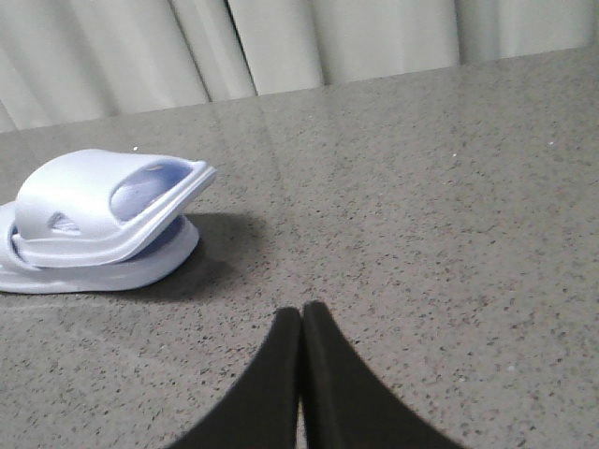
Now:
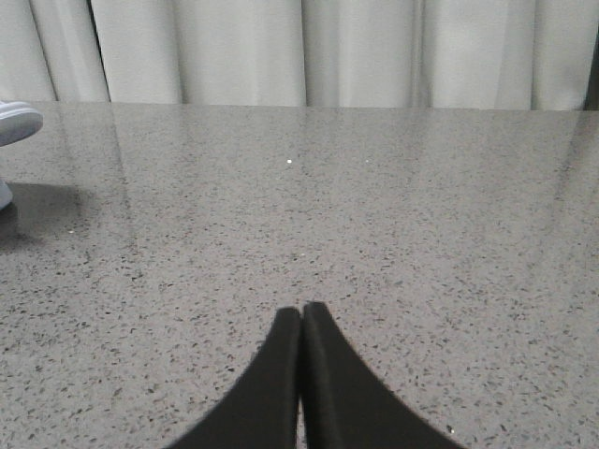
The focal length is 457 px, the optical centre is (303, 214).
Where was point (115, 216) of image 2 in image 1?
[289, 250]
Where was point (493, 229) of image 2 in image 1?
out of view
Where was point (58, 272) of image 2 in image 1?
[253, 325]
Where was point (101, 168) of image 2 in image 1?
[265, 187]
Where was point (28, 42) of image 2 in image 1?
[178, 51]
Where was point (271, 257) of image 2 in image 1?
[458, 304]
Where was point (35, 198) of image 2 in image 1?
[216, 231]
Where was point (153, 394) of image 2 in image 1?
out of view
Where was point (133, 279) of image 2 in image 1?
hidden
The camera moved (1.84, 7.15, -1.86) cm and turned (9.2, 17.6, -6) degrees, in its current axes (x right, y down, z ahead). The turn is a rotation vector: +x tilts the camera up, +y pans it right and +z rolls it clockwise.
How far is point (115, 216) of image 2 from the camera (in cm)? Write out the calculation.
In image 1: (289, 250)
Lens distortion: small
Without the rotation = (289, 250) rotated by (-9.2, -17.6, 6) degrees = (132, 321)
Shift in y = 321 - 216 = 105 px
Pixels from centre = 321 - 214 = 107 px
Depth = (focal length * move down - pixels from centre * move ahead) / shift = (457 * 7.15 - 107 * (-1.86)) / 105 = (3267.55 - (-199.02)) / 105 = 3466.57 / 105 = 33.0 cm
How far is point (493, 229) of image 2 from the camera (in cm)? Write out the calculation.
In image 1: out of view, so can't triangulate
Depth by eye ≈ 31.3 cm
